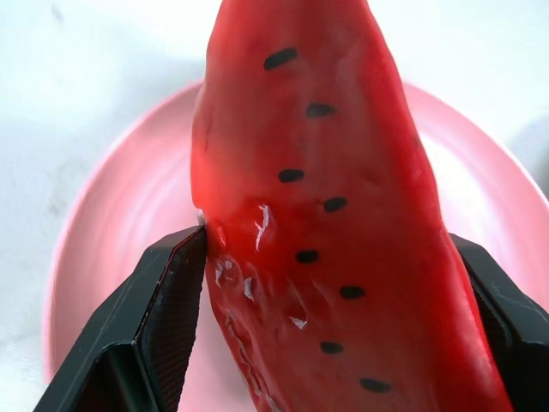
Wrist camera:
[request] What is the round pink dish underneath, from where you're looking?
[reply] Under the red object with dark spots
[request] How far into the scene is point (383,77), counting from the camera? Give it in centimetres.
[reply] 6.0
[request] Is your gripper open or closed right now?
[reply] Open, with fingers apart
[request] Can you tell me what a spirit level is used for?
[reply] A spirit level is used to check whether a surface is perfectly horizontal or vertical.
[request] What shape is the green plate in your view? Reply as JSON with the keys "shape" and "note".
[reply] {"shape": "round", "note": "The plate is pink, not green."}
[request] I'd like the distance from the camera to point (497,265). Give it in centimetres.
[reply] 7.2
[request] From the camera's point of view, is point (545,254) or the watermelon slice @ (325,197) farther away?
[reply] point (545,254)
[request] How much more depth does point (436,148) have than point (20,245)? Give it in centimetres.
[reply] 3.8
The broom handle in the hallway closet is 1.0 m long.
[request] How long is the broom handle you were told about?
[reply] 1.0 m
